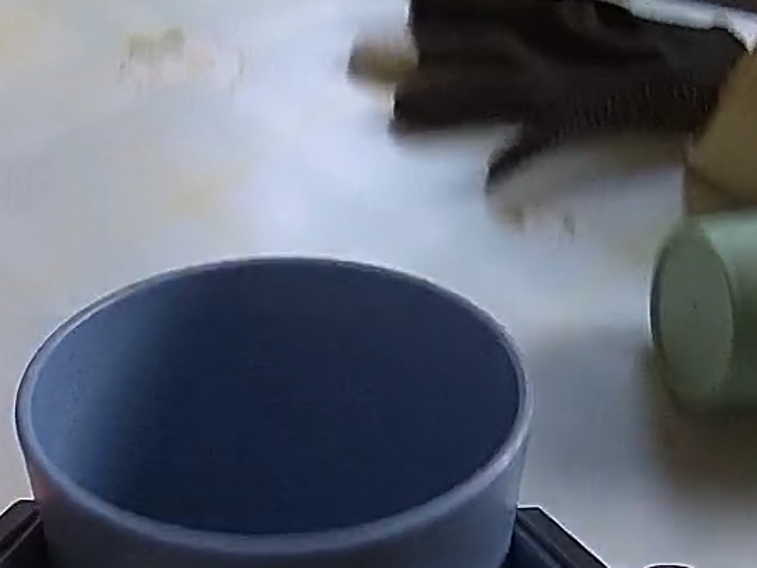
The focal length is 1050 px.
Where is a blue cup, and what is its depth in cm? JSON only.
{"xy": [273, 458], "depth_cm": 16.1}
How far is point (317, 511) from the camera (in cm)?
16.3
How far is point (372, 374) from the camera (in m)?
0.152
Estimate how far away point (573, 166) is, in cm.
37.8
